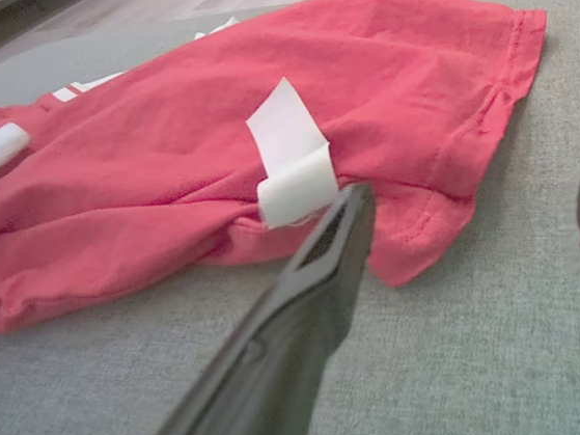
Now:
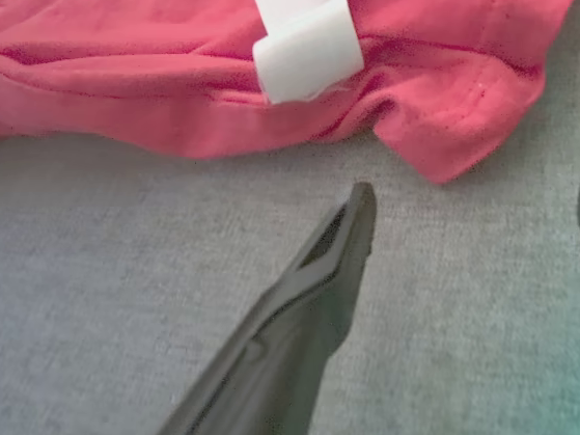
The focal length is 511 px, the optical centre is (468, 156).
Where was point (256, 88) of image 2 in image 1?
[257, 217]
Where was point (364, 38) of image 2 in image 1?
[341, 177]
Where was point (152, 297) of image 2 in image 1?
[157, 383]
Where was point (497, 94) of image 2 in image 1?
[438, 221]
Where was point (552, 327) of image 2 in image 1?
[475, 396]
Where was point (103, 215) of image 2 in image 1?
[111, 313]
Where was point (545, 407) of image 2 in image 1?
out of view
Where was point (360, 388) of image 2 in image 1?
out of view
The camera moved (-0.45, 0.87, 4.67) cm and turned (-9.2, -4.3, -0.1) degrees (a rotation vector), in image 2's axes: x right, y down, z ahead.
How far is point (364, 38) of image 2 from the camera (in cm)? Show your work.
Same point in image 1: (341, 177)
Lens distortion: small
Corrected for the turn = (341, 177) rotated by (9.2, 4.3, 0.1) degrees = (380, 95)
Shift in y = 95 - 38 = 57 px
Pixels from centre = 95 - 156 = -61 px
Depth = (focal length * move down - pixels from centre * move ahead) / shift = (511 * 0.87 - (-61) * 4.67) / 57 = (444.57 - (-284.87)) / 57 = 729.44 / 57 = 12.8 cm
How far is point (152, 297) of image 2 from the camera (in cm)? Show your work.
Same point in image 1: (157, 383)
Lens distortion: too large to triangulate
Depth by eye ≈ 13.6 cm
